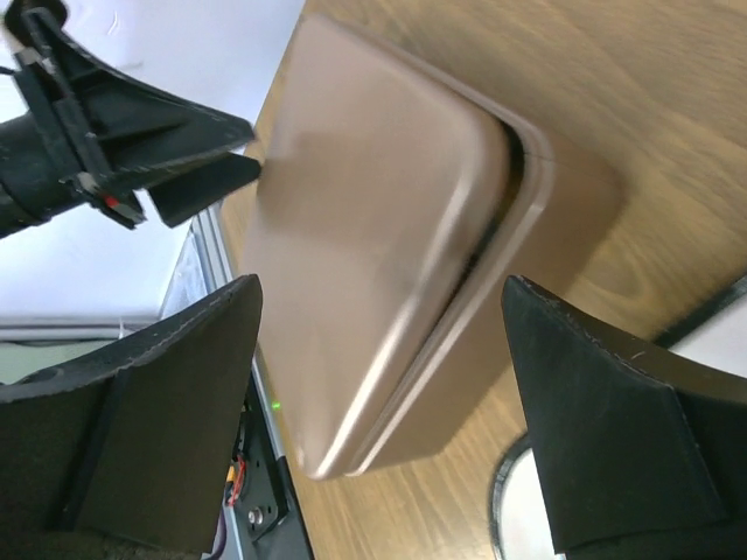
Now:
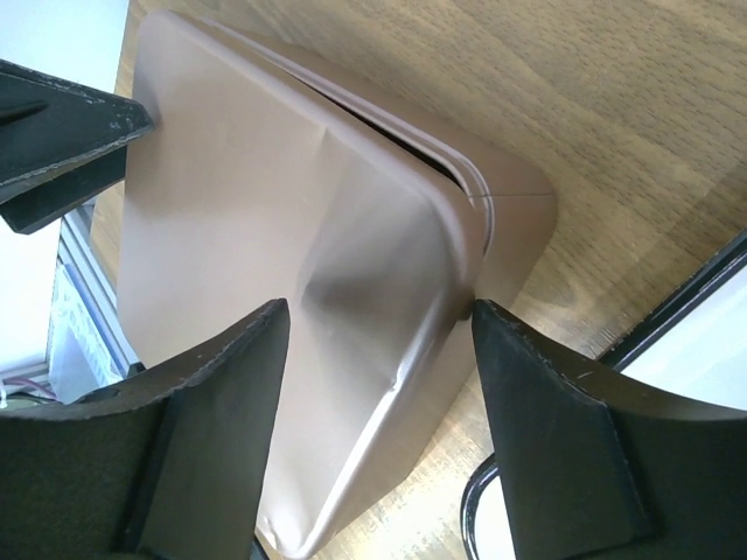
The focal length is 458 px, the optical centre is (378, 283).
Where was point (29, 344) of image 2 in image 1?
[147, 299]
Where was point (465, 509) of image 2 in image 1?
[495, 483]
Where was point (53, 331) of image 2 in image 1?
[171, 290]
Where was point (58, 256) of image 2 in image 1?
[191, 226]
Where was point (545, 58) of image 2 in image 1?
[644, 68]
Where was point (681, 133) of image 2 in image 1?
out of view
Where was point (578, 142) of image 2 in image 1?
[663, 143]
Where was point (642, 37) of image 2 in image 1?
[743, 48]
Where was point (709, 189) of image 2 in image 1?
out of view
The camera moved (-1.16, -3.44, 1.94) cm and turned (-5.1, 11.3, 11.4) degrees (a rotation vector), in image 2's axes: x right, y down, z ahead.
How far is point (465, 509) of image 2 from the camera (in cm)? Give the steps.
In image 1: (495, 483)
Lens distortion: small
Without the rotation = (495, 483) rotated by (5.1, -11.3, -11.4) degrees = (431, 414)
Shift in y = 414 − 509 = -95 px
Pixels from centre = 414 − 283 = 131 px
Depth = (focal length × move down − pixels from centre × move ahead) ÷ shift = (458 × (-3.44) − 131 × 1.94) ÷ (-95) = (-1575.52 − 254.14) ÷ (-95) = -1829.66 ÷ (-95) = 19.3 cm
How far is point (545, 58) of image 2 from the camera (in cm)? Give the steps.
In image 1: (644, 68)
Lens distortion: small
Without the rotation = (644, 68) rotated by (5.1, -11.3, -11.4) degrees = (496, -3)
Shift in y = -3 − 58 = -61 px
Pixels from centre = -3 − 283 = -286 px
Depth = (focal length × move down − pixels from centre × move ahead) ÷ shift = (458 × (-3.44) − (-286) × 1.94) ÷ (-61) = (-1575.52 − (-554.84)) ÷ (-61) = -1020.68 ÷ (-61) = 16.7 cm
